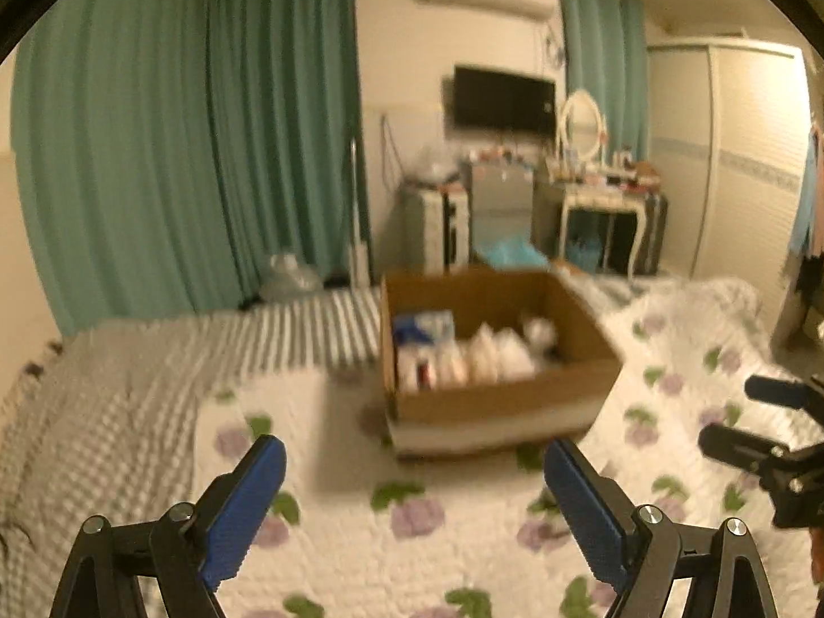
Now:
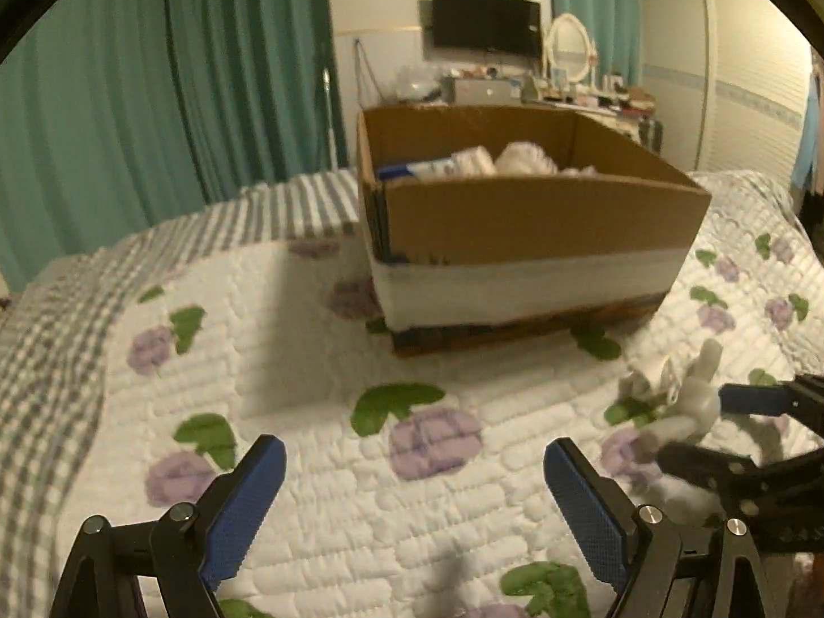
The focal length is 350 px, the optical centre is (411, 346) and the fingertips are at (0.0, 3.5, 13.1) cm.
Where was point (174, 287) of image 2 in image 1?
[245, 395]
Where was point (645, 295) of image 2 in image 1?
[573, 426]
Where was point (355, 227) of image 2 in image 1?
[376, 359]
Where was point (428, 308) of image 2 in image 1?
[418, 444]
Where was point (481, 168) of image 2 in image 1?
[455, 378]
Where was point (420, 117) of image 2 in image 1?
[428, 286]
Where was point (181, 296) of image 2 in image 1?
[251, 403]
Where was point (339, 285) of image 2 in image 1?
[364, 410]
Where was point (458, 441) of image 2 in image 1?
[431, 518]
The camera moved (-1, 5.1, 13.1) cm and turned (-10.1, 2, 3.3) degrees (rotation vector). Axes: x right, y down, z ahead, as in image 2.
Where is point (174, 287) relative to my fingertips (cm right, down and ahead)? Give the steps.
Same point in image 1: (245, 395)
Lens distortion: too large to triangulate
Depth by eye ≈ 23.7 cm
Right of the camera ≈ -19.5 cm
Down from the camera ≈ -4.8 cm
Offset = (right, down, depth) − fingertips = (-19.5, -4.8, 23.7) − (0.0, 3.5, 13.1) = (-19.5, -8.3, 10.6) cm
Between the fingers? no
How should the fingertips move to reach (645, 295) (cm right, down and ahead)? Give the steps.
Same point in image 1: (573, 426)
Lens distortion: too large to triangulate
Depth by eye ≈ 20.6 cm
Right of the camera ≈ 16.5 cm
Down from the camera ≈ -3.6 cm
Offset = (right, down, depth) − fingertips = (16.5, -3.6, 20.6) − (0.0, 3.5, 13.1) = (16.5, -7.1, 7.5) cm
Between the fingers? no
